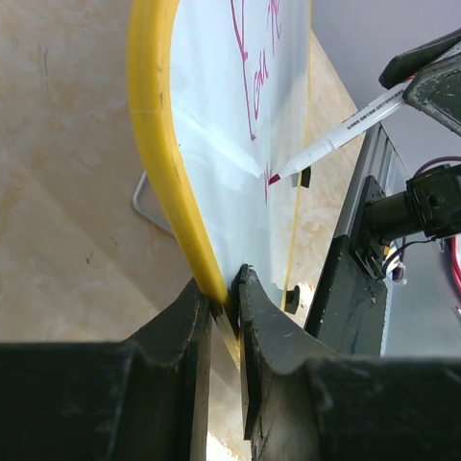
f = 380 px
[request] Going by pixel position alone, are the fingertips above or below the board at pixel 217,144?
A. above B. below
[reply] B
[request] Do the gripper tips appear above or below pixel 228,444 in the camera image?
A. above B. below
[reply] A
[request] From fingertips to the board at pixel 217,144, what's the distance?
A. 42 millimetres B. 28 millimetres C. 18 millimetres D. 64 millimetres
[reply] D
